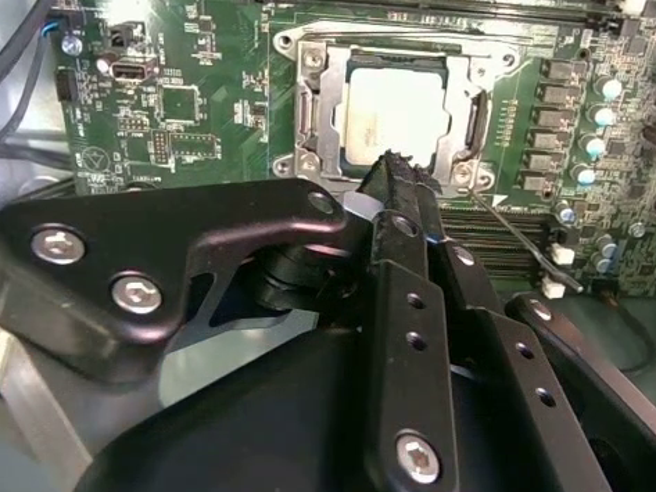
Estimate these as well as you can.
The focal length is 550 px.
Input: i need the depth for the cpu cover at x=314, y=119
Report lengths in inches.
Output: 9.3
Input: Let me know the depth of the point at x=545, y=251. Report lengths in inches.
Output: 10.4
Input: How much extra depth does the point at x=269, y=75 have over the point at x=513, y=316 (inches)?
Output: 4.6
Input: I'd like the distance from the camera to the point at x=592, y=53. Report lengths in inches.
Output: 8.7
